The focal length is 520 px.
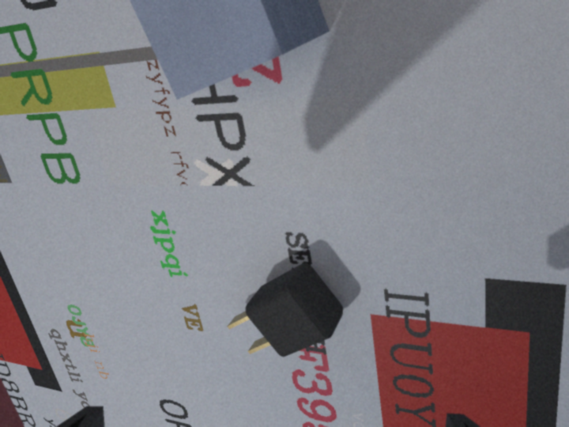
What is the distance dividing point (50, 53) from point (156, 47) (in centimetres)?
8.0

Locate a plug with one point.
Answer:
(292,311)

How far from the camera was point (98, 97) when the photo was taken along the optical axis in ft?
0.628

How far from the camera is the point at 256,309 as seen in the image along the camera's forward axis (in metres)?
0.181

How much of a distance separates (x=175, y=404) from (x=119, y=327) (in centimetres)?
4.8

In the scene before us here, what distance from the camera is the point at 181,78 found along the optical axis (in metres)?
0.134

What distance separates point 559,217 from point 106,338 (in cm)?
20.7

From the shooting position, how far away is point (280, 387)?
8.75 inches

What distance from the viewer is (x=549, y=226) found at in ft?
0.482

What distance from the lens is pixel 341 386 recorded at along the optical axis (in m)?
0.207

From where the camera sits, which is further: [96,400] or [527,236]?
[96,400]

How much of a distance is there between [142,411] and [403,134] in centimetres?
20.6

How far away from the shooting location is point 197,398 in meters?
0.249

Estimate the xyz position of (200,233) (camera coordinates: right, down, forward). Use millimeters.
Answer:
(-32, 8, 201)

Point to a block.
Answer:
[224, 35]

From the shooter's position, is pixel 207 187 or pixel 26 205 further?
pixel 26 205

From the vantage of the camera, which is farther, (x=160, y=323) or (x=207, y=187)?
(x=160, y=323)

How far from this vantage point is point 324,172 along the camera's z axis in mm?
168

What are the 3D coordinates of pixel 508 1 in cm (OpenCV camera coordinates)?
(5.4, -5.1, 12.7)
